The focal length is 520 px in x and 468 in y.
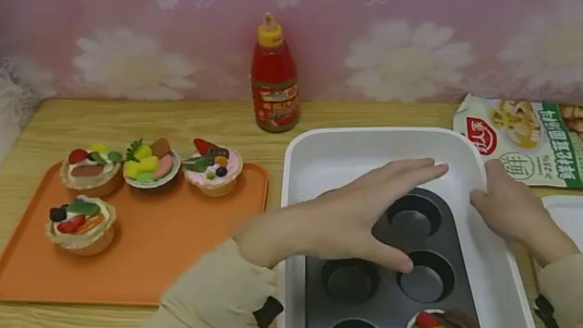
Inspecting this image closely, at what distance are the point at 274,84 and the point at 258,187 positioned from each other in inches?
6.19

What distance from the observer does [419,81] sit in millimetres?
776

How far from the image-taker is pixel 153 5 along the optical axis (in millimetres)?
655

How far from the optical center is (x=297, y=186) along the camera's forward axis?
0.71m

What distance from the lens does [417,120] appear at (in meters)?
0.78

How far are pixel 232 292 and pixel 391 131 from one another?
365 mm

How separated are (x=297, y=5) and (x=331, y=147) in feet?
0.70

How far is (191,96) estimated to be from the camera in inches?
32.93

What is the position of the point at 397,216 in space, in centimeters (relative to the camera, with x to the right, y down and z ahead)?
(13.3, 7.2, 66.2)

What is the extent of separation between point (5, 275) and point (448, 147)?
570mm

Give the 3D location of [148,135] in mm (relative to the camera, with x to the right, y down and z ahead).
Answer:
(-214, -49, 801)

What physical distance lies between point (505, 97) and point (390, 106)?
0.594 ft

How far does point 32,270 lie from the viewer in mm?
665

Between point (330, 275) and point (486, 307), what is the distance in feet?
0.57

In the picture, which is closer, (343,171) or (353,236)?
(353,236)

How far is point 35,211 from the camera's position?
70.5 cm

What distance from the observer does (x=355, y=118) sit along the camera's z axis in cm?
79.5

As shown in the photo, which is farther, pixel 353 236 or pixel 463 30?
pixel 463 30

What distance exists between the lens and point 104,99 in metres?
0.86

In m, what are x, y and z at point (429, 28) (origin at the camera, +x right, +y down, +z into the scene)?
(0.184, -0.201, 0.674)
